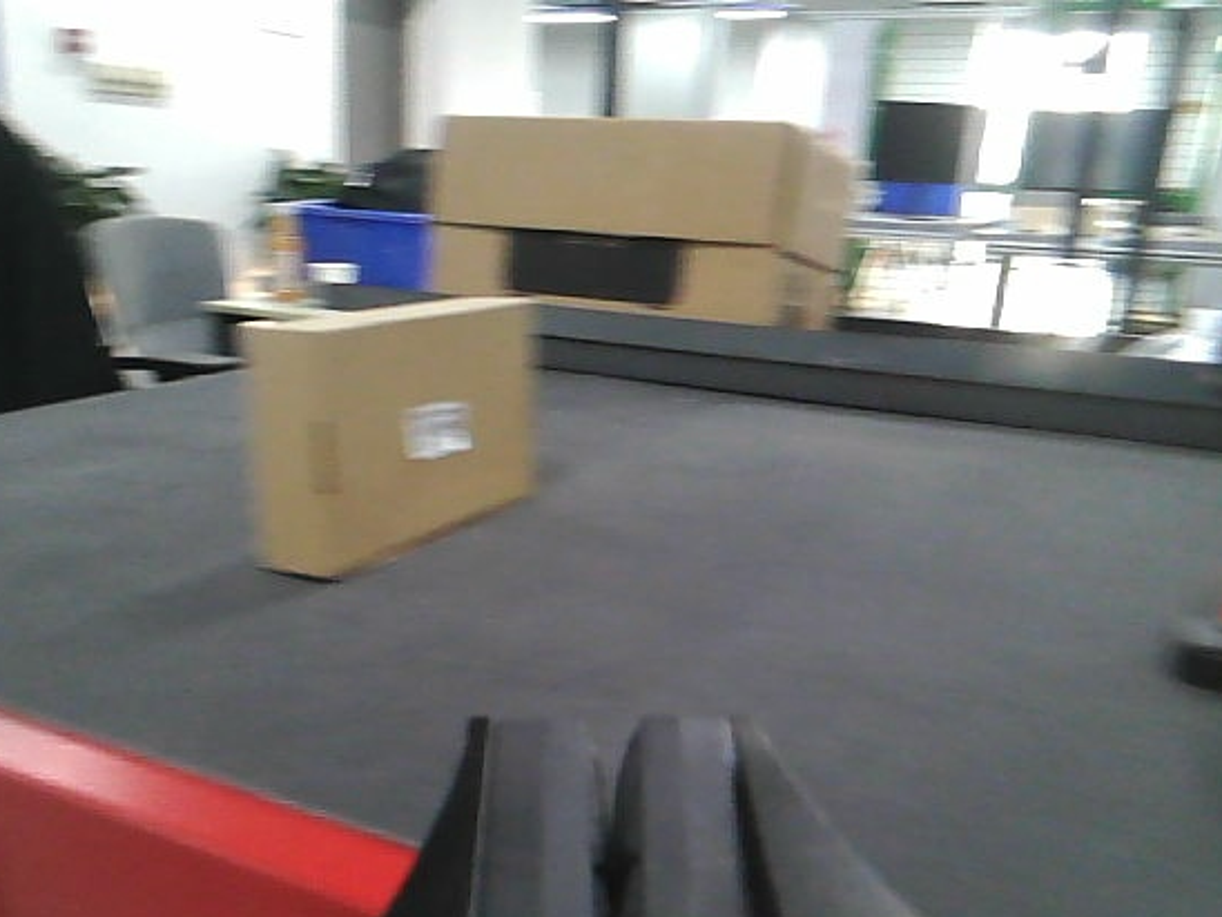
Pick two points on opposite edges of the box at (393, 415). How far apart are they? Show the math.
True size ≈ 14.8 cm
Endpoints: (384, 308), (405, 550)
Size in pixels = √((405 − 384)² + (550 − 308)²) = 243 px
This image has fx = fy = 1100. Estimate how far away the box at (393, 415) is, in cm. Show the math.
Distance = focal length × true size ÷ size in pixels = 1100 × 14.8 ÷ 243 = 67.0 cm
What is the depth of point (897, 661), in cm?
54.7
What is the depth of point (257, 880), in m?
0.361
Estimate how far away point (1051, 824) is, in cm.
41.8
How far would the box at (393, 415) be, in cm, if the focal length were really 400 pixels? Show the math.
Distance = focal length × true size ÷ size in pixels = 400 × 14.8 ÷ 243 = 24.4 cm
